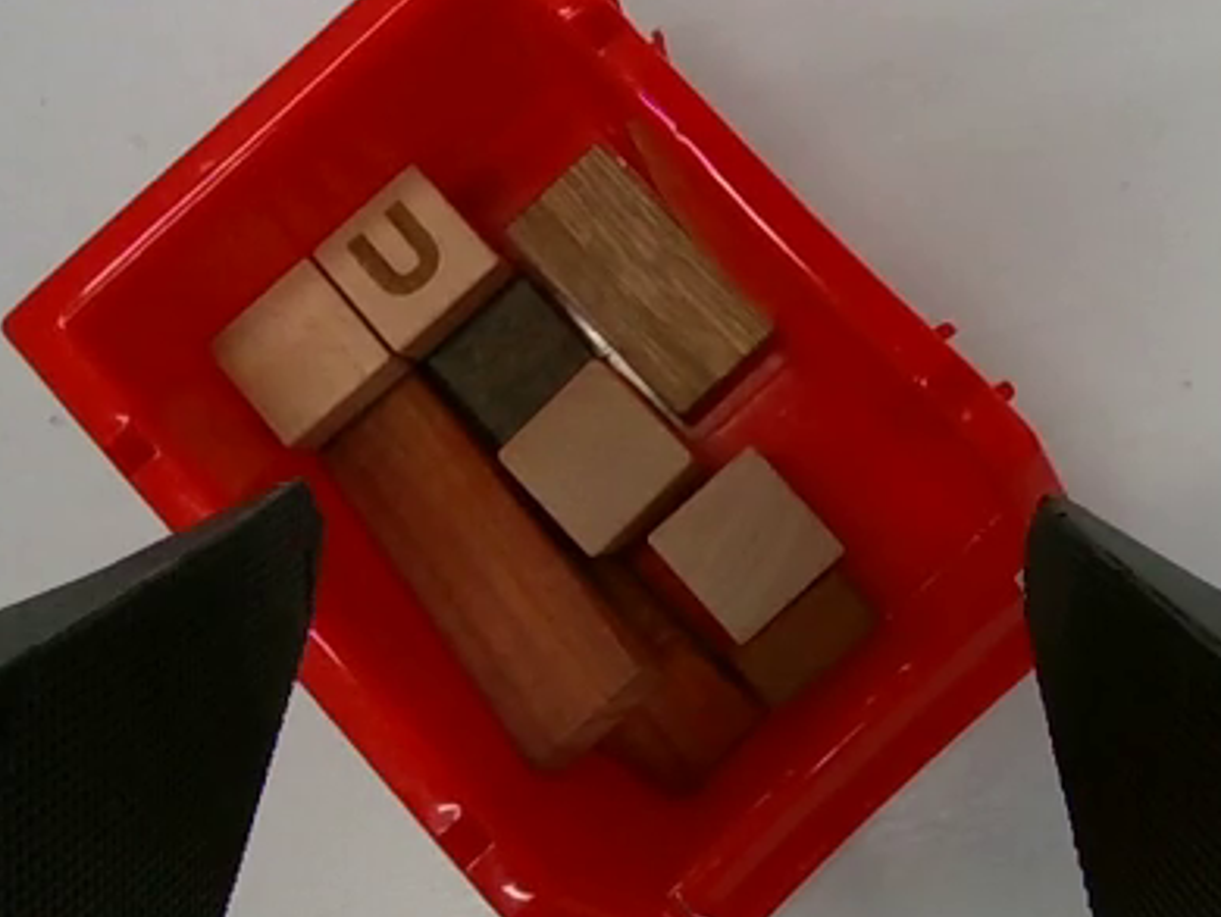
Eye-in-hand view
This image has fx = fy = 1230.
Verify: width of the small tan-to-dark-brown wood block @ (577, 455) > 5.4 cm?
No.
